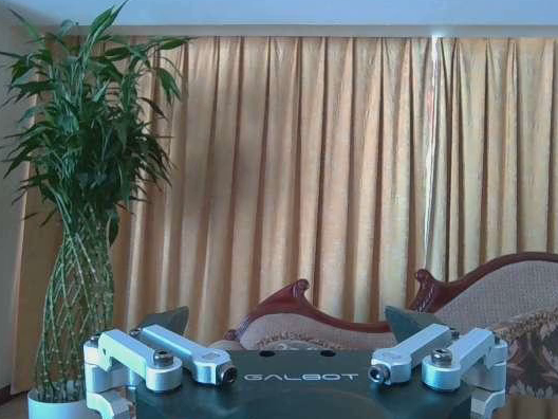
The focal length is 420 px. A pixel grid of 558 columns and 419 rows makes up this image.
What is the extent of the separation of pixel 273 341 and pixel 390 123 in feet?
4.994

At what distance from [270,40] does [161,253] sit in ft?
4.929

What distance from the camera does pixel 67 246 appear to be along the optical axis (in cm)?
186.1

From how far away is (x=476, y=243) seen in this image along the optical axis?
8.180ft

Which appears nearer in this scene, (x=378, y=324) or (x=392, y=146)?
(x=378, y=324)

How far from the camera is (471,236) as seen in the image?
2.491m

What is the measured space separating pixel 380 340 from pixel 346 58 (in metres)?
1.696

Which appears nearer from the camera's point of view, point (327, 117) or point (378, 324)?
point (378, 324)

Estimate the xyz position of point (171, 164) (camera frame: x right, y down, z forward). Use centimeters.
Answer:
(-67.5, -28.2, 260.4)

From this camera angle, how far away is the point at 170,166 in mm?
2604

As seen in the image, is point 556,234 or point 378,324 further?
point 556,234

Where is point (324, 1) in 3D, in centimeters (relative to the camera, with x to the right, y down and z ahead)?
(23.1, -105.0, 212.4)

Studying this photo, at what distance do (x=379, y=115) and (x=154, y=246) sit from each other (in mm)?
1603

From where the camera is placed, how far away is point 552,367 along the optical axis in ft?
5.144

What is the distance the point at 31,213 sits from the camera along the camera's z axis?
2631 millimetres

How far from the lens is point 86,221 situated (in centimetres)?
189.3

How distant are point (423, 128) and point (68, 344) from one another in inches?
88.31

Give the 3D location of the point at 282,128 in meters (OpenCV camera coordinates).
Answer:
(0.021, -0.501, 2.599)

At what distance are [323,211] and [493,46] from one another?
1.446 metres

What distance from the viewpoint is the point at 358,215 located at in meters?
2.510

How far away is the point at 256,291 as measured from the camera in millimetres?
2536
